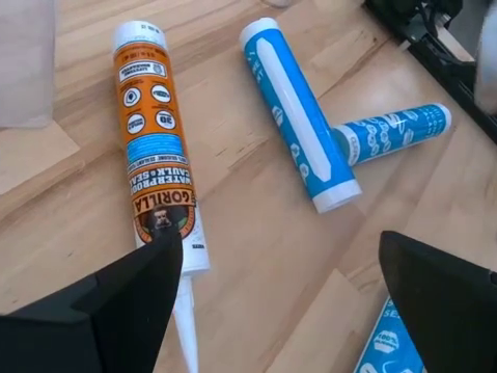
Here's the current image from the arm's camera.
Question: From the tips of the fingers, how far forward along the approach axis is the tube seen at column 165, row 207?
Answer: 11.8 cm.

Question: From the tips of the fingers, how far forward along the approach axis is the white nozzle seen at column 184, row 305?
Answer: 9.3 cm.

Question: The white nozzle seen at column 184, row 305 is the target. How far do I shift sideways and vertically to align?
Answer: 5.8 cm to the left / 9.8 cm down.

Question: is the gripper right of the tube seen at column 165, row 207
Return a boolean.
Answer: True

